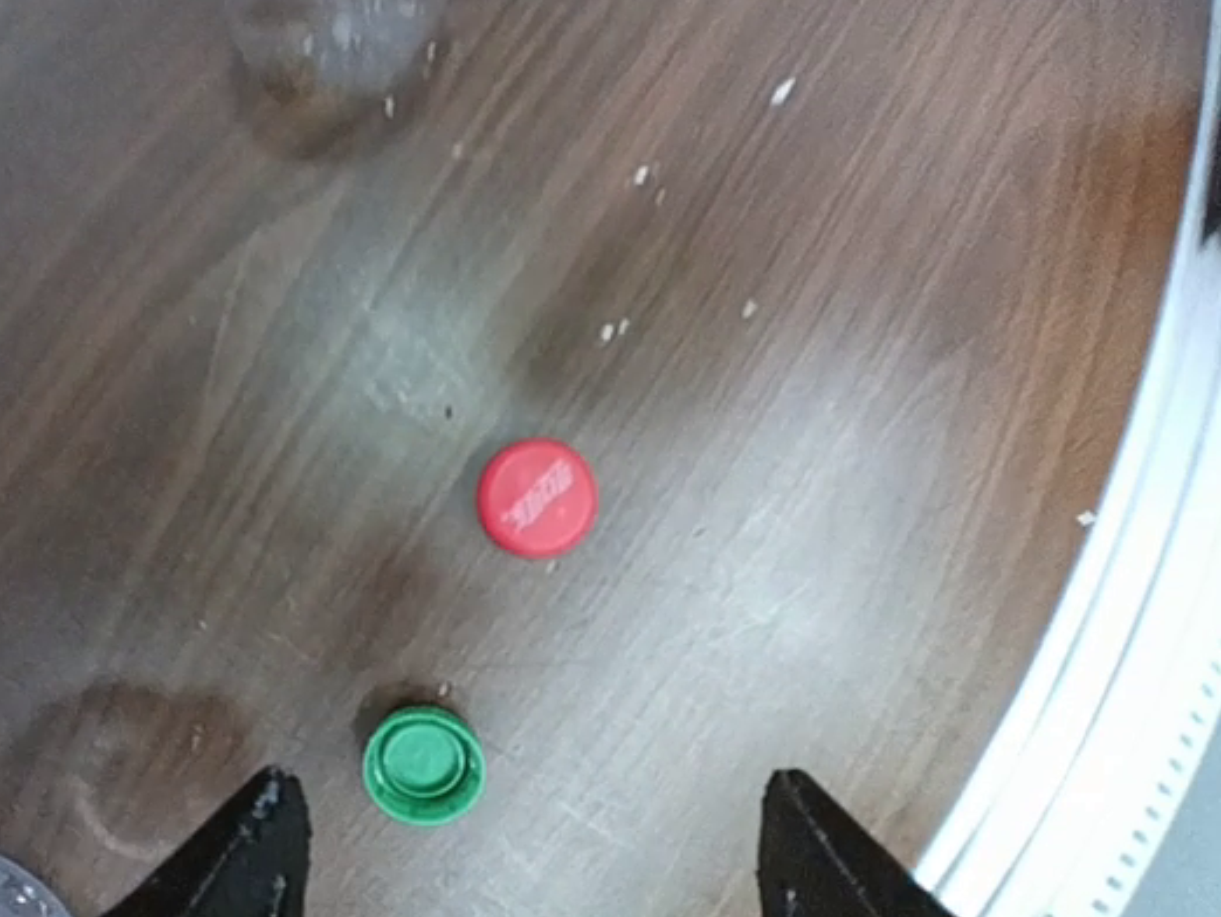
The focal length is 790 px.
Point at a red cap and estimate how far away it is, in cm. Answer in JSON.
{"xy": [536, 499], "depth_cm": 19.4}
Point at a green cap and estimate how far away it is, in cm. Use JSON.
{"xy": [424, 766], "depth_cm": 19.1}
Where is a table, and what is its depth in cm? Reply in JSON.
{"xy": [880, 288], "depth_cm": 23.0}
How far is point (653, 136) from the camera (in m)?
0.22
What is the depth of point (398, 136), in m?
0.21
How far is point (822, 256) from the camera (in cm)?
22.8
